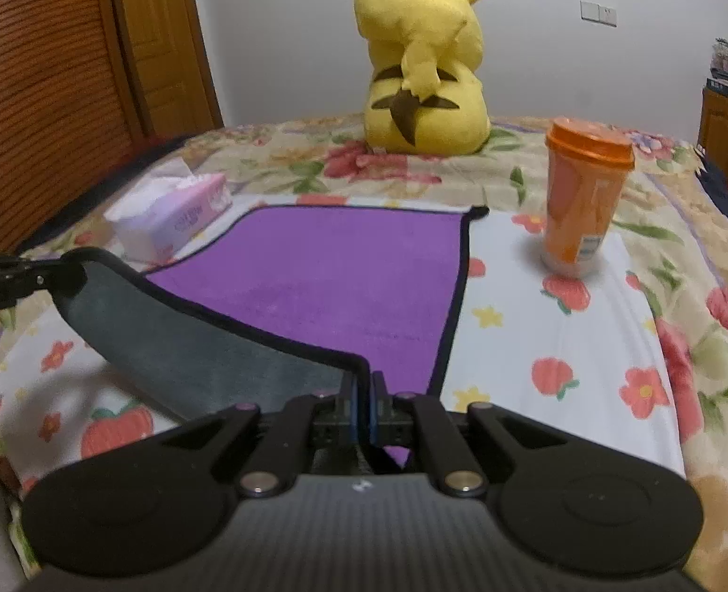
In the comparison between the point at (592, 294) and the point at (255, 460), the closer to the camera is the point at (255, 460).
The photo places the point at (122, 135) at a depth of 29.1 in.
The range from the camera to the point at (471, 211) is 15.0 in.
